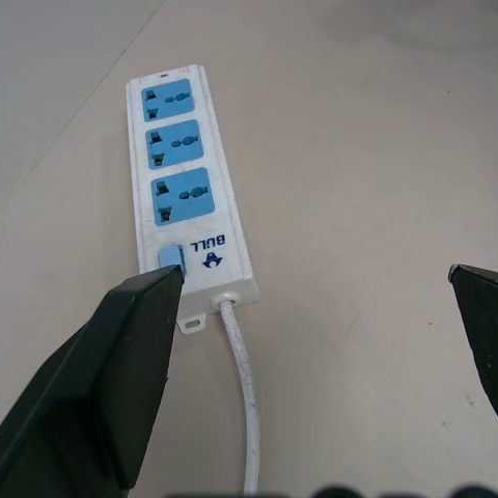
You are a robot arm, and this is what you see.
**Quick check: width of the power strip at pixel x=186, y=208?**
2.2 inches

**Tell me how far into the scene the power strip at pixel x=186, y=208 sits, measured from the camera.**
8.7 inches

